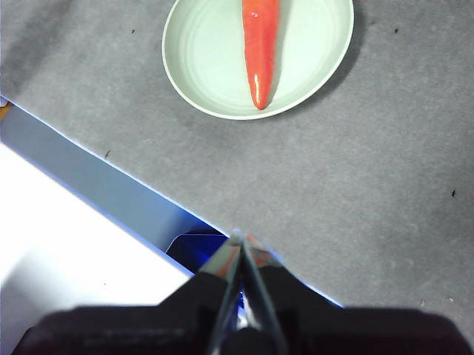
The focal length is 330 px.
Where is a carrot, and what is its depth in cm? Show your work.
Position in the image: (259, 12)
Edges: (245, 54), (274, 54)
Size in pixels = 274 − 245 = 29 px
Real size ≈ 3.0 cm
Distance = focal length × real size ÷ size in pixels = 330 × 3.0 ÷ 29 = 34.1 cm
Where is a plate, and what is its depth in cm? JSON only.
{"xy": [203, 33], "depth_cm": 38.6}
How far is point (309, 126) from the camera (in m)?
0.328
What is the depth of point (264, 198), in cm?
32.2
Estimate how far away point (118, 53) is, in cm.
41.1
